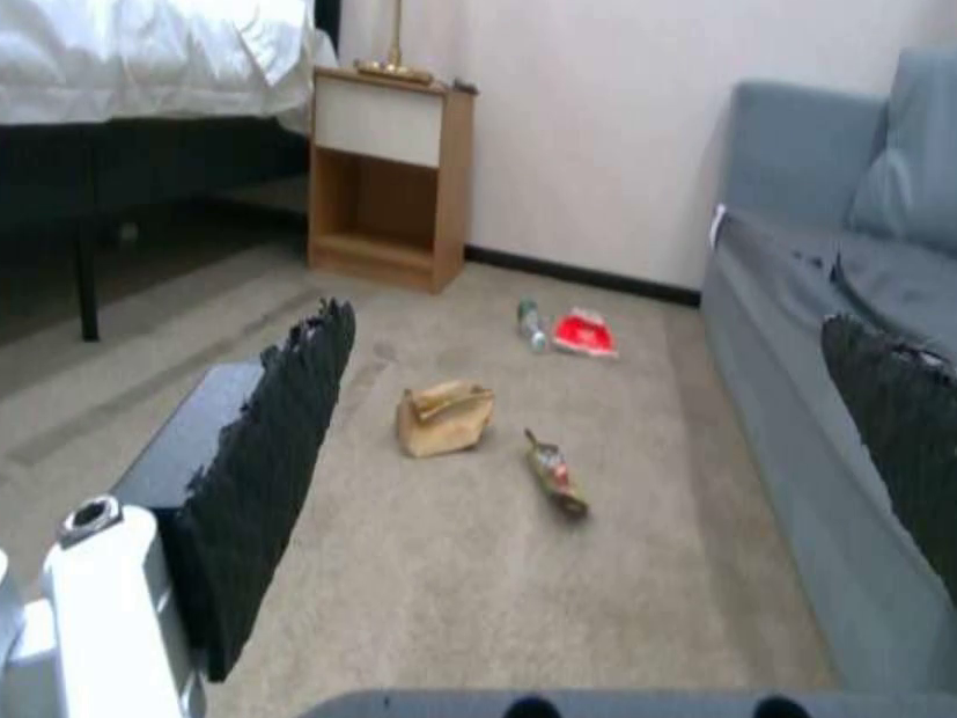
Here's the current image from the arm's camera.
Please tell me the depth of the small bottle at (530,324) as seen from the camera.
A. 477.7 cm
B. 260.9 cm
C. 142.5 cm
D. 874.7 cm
C

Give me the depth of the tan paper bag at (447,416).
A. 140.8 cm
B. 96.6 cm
B

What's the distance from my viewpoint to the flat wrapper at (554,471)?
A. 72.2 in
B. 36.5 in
B

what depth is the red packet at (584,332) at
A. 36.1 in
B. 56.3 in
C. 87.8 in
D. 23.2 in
B

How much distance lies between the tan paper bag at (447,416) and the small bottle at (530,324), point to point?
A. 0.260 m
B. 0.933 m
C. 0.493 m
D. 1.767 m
C

